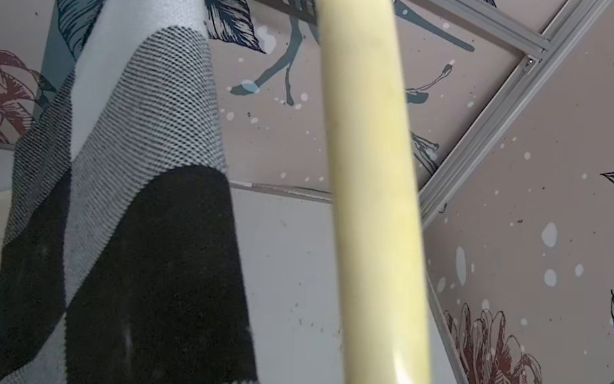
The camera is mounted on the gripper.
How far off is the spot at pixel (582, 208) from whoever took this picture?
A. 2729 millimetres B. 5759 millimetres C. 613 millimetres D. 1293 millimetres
C
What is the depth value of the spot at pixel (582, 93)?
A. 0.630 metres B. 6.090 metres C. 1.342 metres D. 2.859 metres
A
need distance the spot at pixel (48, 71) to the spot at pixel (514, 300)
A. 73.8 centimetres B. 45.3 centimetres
A
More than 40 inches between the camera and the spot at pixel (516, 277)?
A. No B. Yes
A
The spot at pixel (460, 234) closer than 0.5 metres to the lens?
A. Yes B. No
B
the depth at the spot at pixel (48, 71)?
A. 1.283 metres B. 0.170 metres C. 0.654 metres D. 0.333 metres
C
